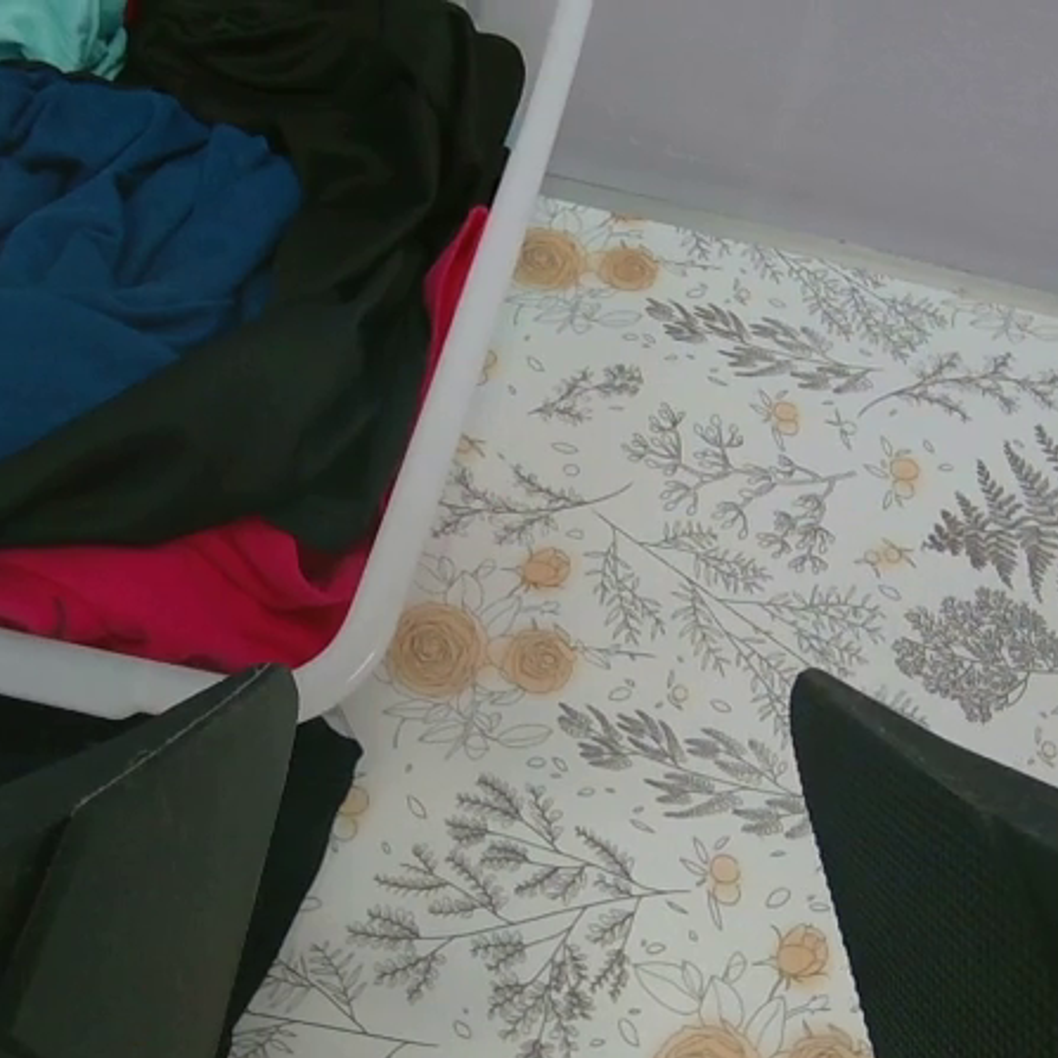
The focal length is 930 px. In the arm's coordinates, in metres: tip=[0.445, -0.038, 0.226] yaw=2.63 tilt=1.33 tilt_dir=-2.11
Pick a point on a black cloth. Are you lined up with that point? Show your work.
Black cloth: at (282, 420)
Going straight down, the gripper lands at: (494, 875)
Offset right in the image: about -0.071 m
Offset up in the image: about 0.116 m
Image right, in the arm's axes = (cos(yaw), sin(yaw)) = (cos(2.63), sin(2.63)) = (-0.872, 0.490)
Image up, in the arm's axes = (-sin(yaw), cos(yaw)) = (-0.490, -0.872)
Move = offset right * image right + offset up * image up = -0.071 * (-0.872, 0.490) + 0.116 * (-0.490, -0.872) = (0.005, -0.136) m
Target = tip + move = (0.445, -0.038) + (0.005, -0.136) = (0.450, -0.174) m
Length of the move = sqrt(0.005^2 + (-0.136)^2) = 0.136 m
Lined up (within 0.02 m)? 0.136 >= 0.02, so no
